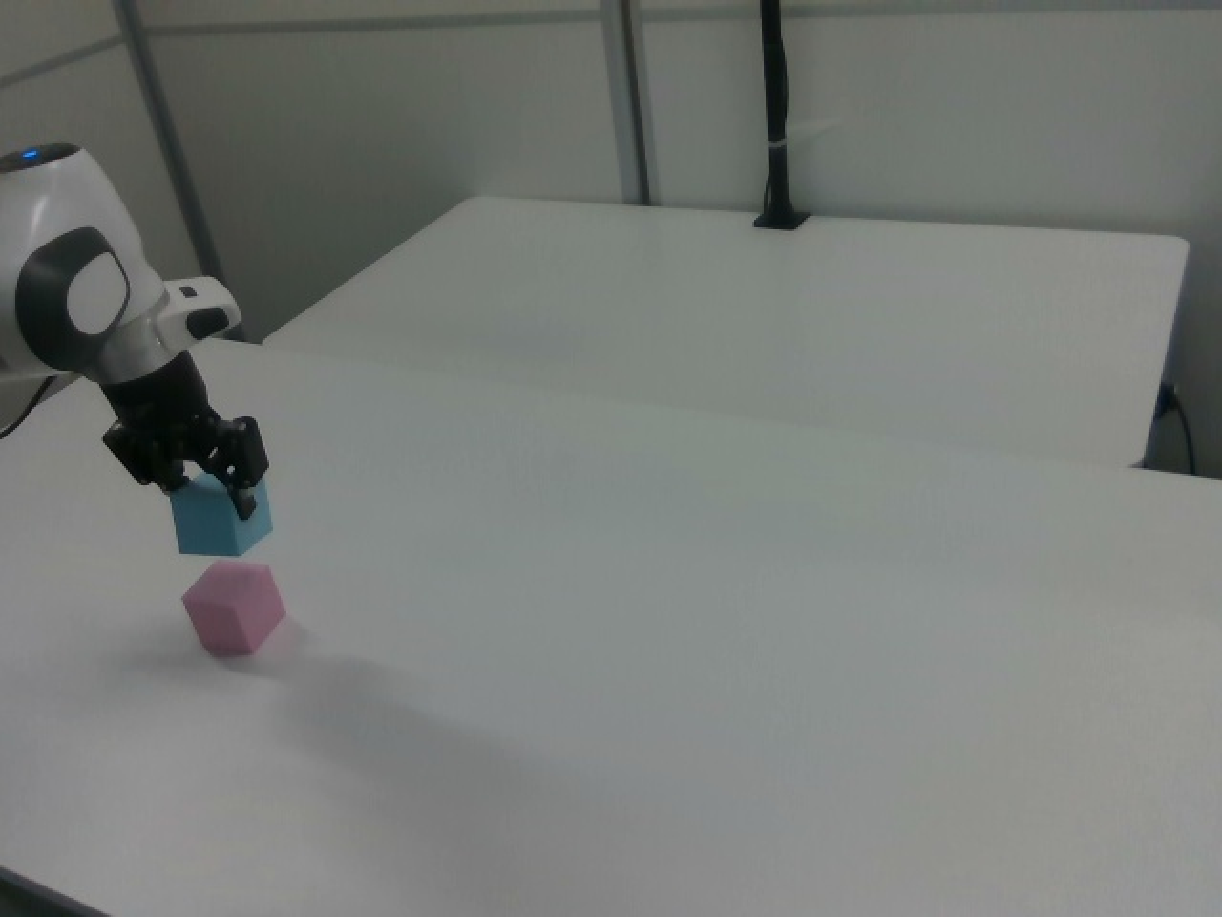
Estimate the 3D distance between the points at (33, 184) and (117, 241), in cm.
7.2
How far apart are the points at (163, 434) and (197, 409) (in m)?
0.05
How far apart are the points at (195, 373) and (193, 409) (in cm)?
3.1
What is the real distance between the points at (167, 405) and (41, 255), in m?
0.19
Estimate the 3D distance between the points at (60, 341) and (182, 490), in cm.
27.9
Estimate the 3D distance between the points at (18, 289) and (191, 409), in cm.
21.0
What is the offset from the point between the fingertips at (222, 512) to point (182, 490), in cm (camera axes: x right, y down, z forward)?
-3.2, -2.1, -1.3
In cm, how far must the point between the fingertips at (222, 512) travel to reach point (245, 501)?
4.2
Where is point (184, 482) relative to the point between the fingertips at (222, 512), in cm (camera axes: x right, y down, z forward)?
-3.1, -2.8, -1.0
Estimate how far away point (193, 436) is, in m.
0.99
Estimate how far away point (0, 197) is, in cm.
81.5
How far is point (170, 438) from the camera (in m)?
1.00
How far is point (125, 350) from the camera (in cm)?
90.6
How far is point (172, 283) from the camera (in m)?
0.96
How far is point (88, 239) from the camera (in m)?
0.83
